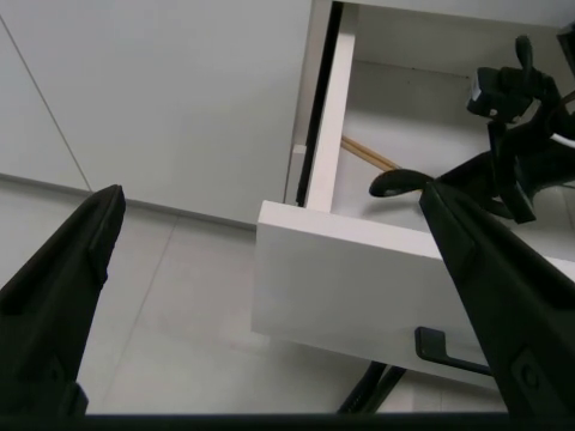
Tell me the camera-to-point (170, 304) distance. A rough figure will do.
77 cm
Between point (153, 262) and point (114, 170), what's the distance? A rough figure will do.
23 cm
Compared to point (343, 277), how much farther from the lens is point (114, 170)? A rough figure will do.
41 cm
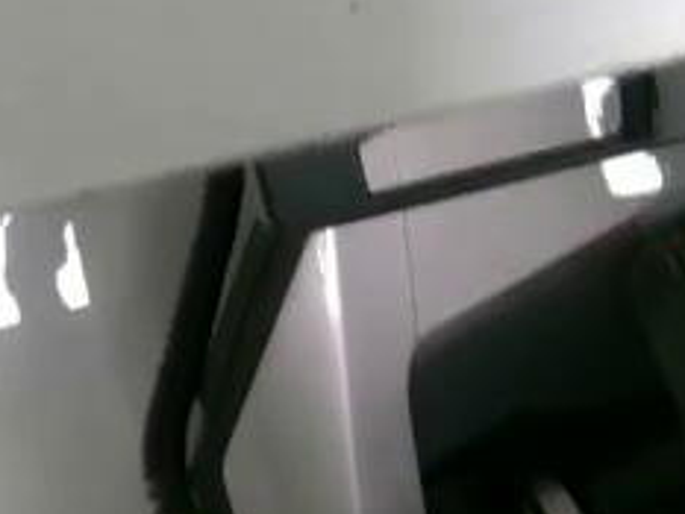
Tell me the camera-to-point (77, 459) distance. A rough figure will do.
57 cm
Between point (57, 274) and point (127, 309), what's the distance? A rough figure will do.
5 cm
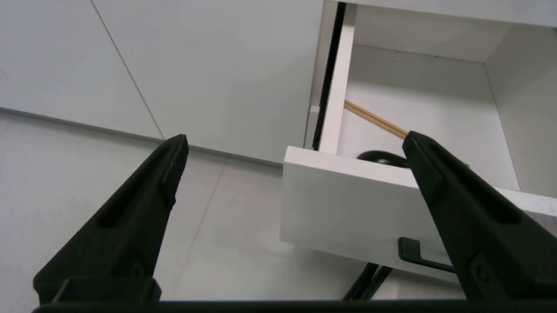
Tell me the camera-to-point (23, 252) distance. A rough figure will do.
75 cm
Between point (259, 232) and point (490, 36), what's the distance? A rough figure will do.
67 cm
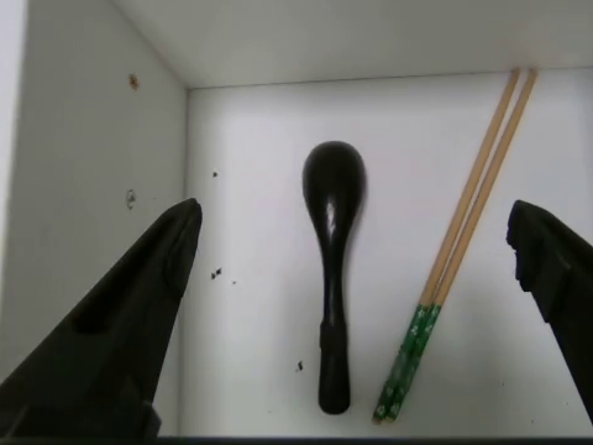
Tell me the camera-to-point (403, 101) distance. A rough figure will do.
26 cm
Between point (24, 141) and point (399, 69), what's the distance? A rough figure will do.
21 cm
